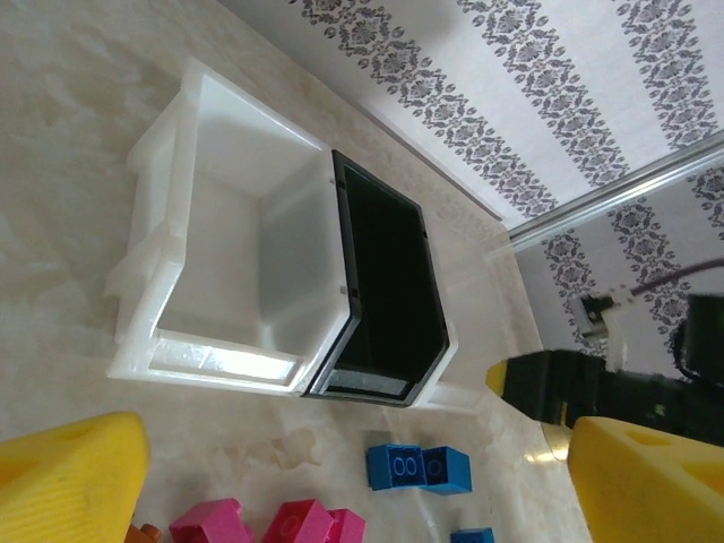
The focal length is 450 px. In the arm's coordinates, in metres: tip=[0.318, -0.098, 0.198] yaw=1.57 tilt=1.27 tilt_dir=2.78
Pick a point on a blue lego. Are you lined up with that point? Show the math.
Blue lego: at (396, 466)
Going straight down, the gripper lands at: (40, 524)
Offset right in the picture ~ 0.230 m
Offset up in the picture ~ 0.065 m
Picture right, in the arm's axes = (cos(yaw), sin(yaw)) = (cos(1.57), sin(1.57)) = (0.001, 1.000)
Picture up, in the arm's axes = (-sin(yaw), cos(yaw)) = (-1.000, 0.001)
Move = offset right * picture right + offset up * picture up = 0.230 * (0.001, 1.000) + 0.065 * (-1.000, 0.001) = (-0.065, 0.230) m
Goal = tip + move = (0.318, -0.098) + (-0.065, 0.230) = (0.253, 0.132) m
Length of the move = sqrt((-0.065)**2 + 0.230**2) = 0.239 m
Lined up (within 0.02 m)? 0.239 >= 0.02, so no
